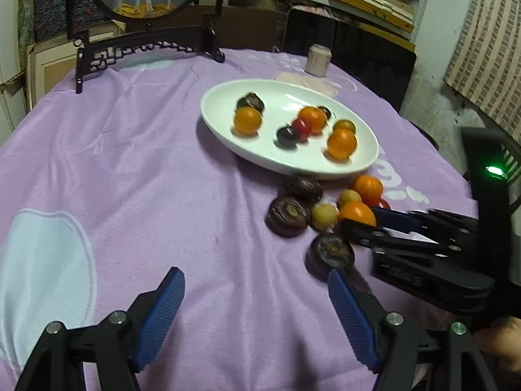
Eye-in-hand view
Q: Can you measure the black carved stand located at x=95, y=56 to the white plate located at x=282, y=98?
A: A straight line from the black carved stand located at x=95, y=56 to the white plate located at x=282, y=98 would be 45.9 cm long.
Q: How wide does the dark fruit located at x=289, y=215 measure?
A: A gripper closing on the dark fruit located at x=289, y=215 needs an opening of about 3.8 cm.
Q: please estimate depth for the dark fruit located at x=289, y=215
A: The dark fruit located at x=289, y=215 has a depth from the camera of 21.0 cm.
